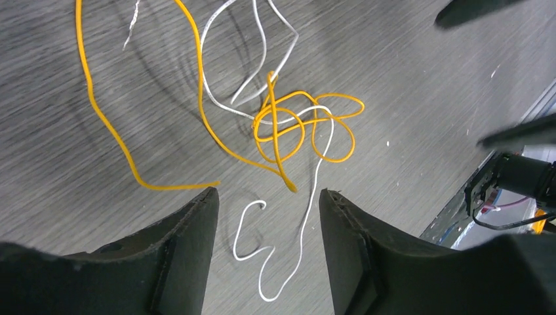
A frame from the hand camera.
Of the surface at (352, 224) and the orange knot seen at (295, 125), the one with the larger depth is the orange knot seen at (295, 125).
